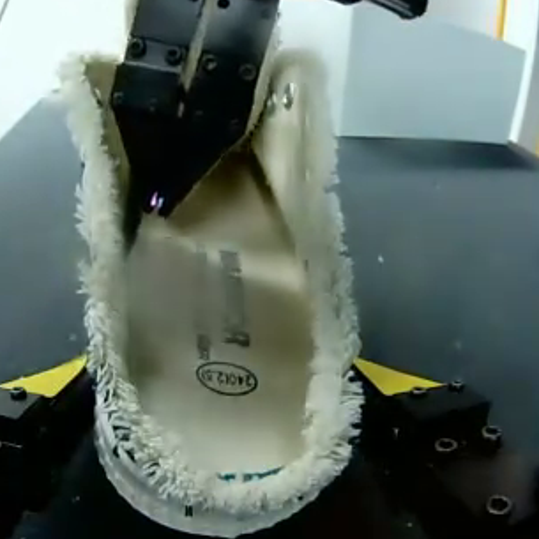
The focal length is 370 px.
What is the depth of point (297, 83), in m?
0.114
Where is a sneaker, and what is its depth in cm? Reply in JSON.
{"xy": [223, 326], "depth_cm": 11.3}
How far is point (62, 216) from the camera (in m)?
0.221
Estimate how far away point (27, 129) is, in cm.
38.4
